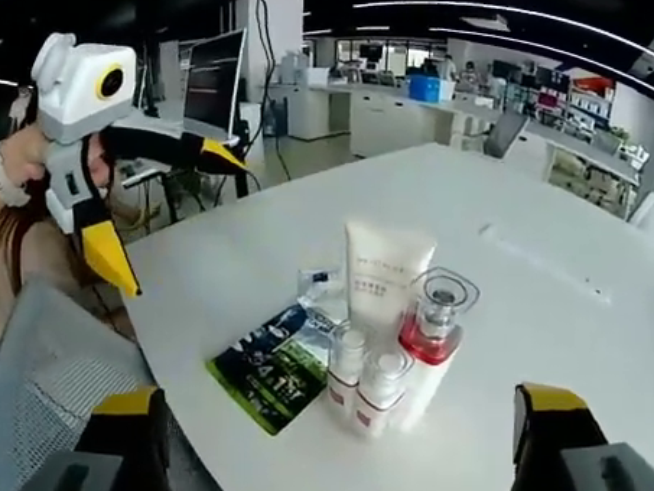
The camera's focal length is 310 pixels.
From the camera, how far is the dark green sachet at [273, 364] (metres)?
0.303 meters
Estimate depth: the spot at [334, 80]. In metres, please.
3.706 meters
From the camera's point of view, which is nearer: the spot at [260, 54] or the white tube at [384, 273]?
The white tube at [384, 273]
In this picture, how far from the camera is the spot at [295, 83] (metres)?
3.410 meters
Determine the distance from the white tube at [384, 273] to the dark green sachet at [273, 364]. In metres, please.
0.179 meters
